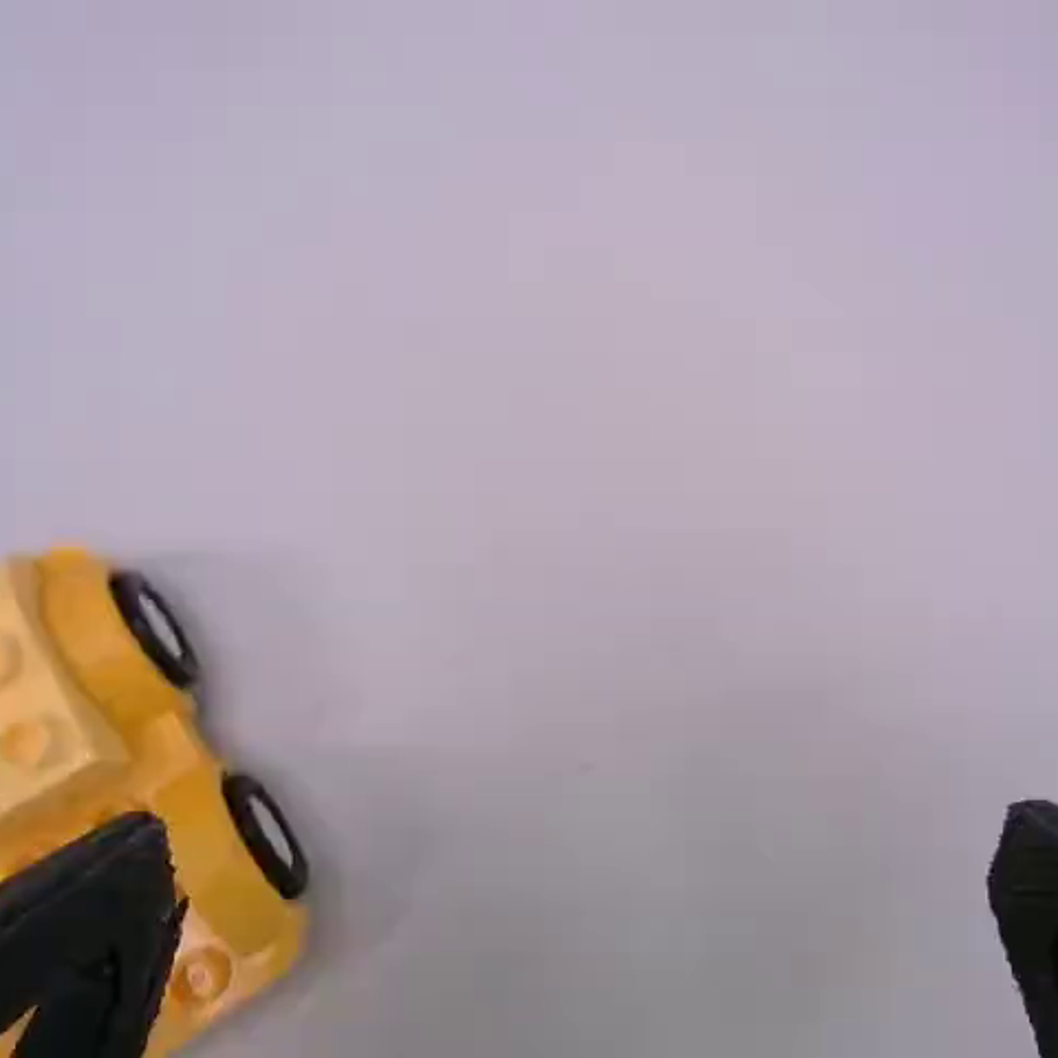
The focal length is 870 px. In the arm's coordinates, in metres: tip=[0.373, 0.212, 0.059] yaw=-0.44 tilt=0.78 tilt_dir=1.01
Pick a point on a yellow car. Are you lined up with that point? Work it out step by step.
Yellow car: pixel (87, 774)
Spot straight below the gripper: (535, 842)
Error right in the picture: about -0.082 m
Error up in the picture: about 0.011 m
Picture right, in the arm's axes = (cos(yaw), sin(yaw)) = (cos(-0.44), sin(-0.44)) = (0.905, -0.426)
Picture up, in the arm's axes = (-sin(yaw), cos(yaw)) = (0.426, 0.905)
Move = error right * picture right + error up * picture up = -0.082 * (0.905, -0.426) + 0.011 * (0.426, 0.905) = (-0.070, 0.045) m
Goal = tip + move = (0.373, 0.212) + (-0.070, 0.045) = (0.303, 0.257) m
Length of the move = sqrt((-0.070)^2 + 0.045^2) = 0.083 m
Lined up (within 0.02 m)? 0.083 >= 0.02, so no
